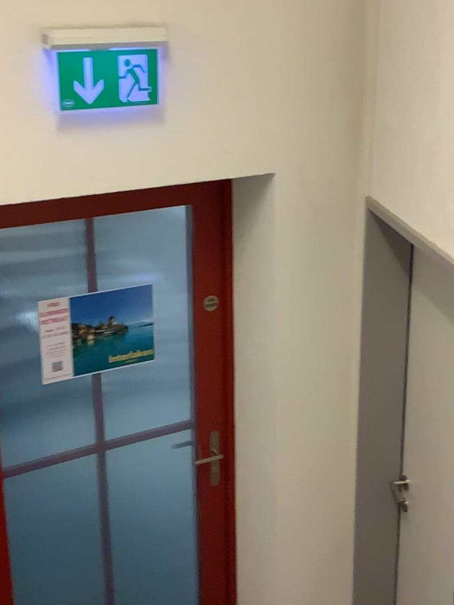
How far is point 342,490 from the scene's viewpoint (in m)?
3.29

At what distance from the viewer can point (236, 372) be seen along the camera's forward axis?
3086 mm

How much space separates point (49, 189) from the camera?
2380mm

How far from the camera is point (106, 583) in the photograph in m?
3.29

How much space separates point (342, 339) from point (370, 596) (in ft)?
3.20

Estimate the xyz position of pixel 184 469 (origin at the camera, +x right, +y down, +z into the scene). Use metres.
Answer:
(-0.17, 0.64, 3.32)

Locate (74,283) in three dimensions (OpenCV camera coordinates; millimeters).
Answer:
(-522, -67, 2935)

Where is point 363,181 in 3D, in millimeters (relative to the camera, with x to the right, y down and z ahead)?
(447, -399, 2831)

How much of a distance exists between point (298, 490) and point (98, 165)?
4.66ft

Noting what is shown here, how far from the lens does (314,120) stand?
2750mm

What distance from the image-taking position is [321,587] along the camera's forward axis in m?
3.34

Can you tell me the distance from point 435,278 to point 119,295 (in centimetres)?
109

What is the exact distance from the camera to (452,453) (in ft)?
9.11

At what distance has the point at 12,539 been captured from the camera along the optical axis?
3037 millimetres

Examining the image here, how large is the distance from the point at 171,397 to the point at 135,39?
1.38 metres

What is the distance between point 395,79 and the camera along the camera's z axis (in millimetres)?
2463
